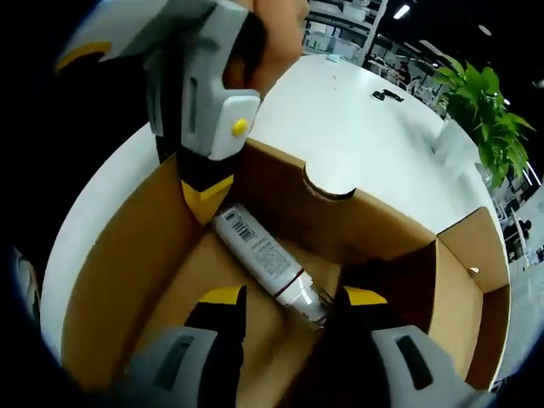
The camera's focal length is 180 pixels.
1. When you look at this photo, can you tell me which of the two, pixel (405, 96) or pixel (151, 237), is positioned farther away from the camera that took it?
pixel (405, 96)
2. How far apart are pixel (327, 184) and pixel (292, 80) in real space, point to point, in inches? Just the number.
15.2
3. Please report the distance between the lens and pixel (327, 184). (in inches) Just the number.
8.4
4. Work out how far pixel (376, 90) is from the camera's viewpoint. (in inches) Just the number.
23.2
